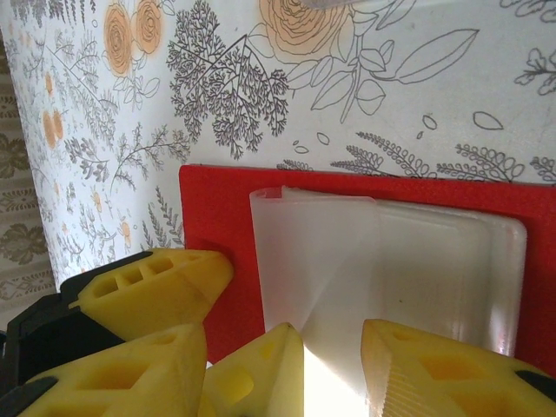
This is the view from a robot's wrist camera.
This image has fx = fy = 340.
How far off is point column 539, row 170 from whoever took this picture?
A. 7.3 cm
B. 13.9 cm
A. 7.3 cm
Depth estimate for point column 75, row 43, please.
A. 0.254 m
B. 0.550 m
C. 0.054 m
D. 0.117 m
A. 0.254 m
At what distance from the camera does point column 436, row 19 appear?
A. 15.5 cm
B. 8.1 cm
B. 8.1 cm
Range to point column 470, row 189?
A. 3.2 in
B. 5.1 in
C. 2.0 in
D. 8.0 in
A. 3.2 in
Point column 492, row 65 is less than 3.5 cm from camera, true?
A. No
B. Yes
A. No
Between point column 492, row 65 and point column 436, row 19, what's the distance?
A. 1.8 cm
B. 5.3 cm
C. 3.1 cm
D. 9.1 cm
A. 1.8 cm
